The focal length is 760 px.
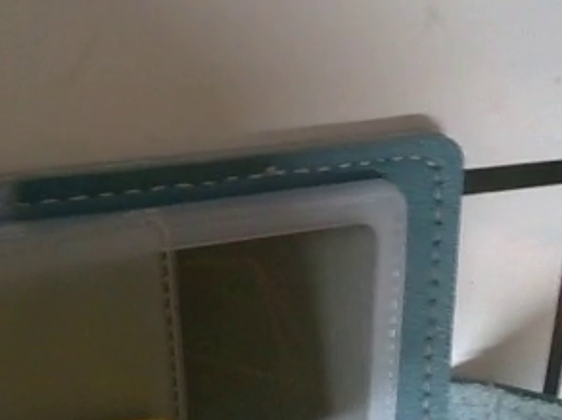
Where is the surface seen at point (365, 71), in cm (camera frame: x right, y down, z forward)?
(1.1, -1.8, 9.7)

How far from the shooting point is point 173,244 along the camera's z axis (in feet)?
0.29

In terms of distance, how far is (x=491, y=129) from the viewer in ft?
0.35

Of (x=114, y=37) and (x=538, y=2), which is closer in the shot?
(x=114, y=37)

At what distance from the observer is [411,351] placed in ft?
0.36

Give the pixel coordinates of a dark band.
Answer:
(275, 330)

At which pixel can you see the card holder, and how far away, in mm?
(236, 177), 93 mm

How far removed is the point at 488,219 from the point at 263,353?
4.0 centimetres

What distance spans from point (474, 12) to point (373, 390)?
0.177 ft

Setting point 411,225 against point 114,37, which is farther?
point 411,225

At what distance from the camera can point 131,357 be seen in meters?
0.09

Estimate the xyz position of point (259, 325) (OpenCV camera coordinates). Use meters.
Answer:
(-0.003, 0.015, 0.097)

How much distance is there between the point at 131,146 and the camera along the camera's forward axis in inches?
3.46

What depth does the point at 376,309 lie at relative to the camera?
0.10 m

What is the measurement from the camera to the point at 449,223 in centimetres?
10.6

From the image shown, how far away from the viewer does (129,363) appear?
92 mm

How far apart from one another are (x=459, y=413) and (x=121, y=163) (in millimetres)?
68

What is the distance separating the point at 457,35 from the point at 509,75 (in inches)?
0.44
